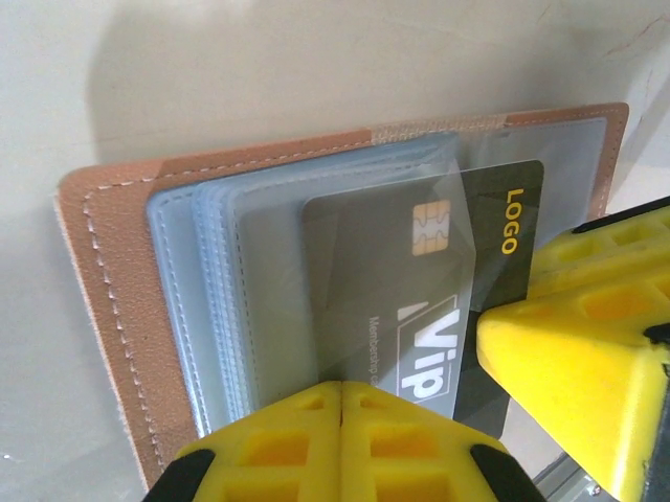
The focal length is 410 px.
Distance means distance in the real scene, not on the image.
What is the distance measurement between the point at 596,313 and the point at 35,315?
0.341 ft

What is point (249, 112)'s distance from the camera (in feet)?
0.25

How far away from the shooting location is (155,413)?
7.7 cm

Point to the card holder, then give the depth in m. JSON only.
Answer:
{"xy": [110, 303], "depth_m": 0.067}

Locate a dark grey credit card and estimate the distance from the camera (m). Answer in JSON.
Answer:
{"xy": [492, 241], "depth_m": 0.092}

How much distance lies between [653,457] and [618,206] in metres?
0.14

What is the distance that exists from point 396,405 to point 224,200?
49mm

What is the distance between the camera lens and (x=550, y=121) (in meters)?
0.12

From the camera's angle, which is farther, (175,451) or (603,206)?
(603,206)

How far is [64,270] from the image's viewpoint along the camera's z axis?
66mm

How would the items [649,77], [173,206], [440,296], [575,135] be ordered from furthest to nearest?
[649,77] > [575,135] > [440,296] > [173,206]

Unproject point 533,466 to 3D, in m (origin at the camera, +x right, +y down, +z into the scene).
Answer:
(0.110, 0.120, 0.226)

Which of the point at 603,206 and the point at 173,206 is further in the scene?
the point at 603,206

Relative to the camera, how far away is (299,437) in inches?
2.79

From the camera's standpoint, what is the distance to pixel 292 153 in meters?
0.08

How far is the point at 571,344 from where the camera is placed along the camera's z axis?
0.253ft

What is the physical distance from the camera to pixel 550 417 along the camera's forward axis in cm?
8.8

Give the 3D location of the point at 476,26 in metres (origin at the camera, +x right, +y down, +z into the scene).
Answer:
(0.034, -0.054, 0.099)
